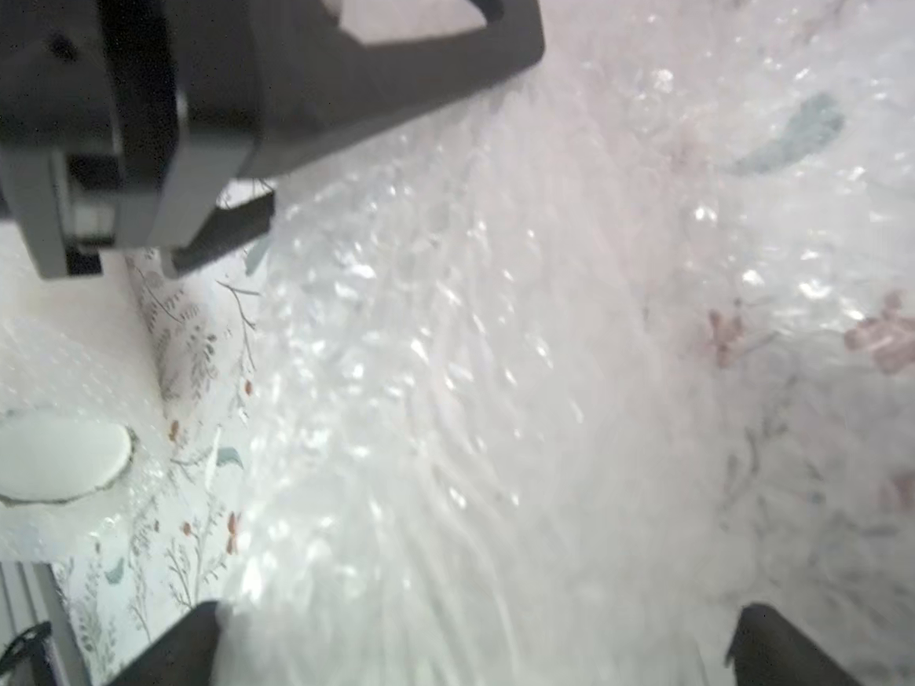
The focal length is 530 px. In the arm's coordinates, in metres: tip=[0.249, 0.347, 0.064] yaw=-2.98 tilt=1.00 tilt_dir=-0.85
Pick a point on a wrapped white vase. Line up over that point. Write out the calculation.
Wrapped white vase: at (49, 456)
Spot straight below the gripper: (615, 612)
Error right in the image ≈ -0.287 m
Error up in the image ≈ 0.050 m
Image right, in the arm's axes = (cos(yaw), sin(yaw)) = (cos(-2.98), sin(-2.98)) = (-0.987, -0.161)
Image up, in the arm's axes = (-sin(yaw), cos(yaw)) = (0.161, -0.987)
Move = error right × image right + error up × image up = -0.287 × (-0.987, -0.161) + 0.050 × (0.161, -0.987) = (0.291, -0.003) m
Target = tip + move = (0.249, 0.347) + (0.291, -0.003) = (0.540, 0.344) m
Distance to move = √(0.291² + (-0.003)²) = 0.291 m
Lined up before the move (within 0.02 m)? 0.291 ≥ 0.02, so no
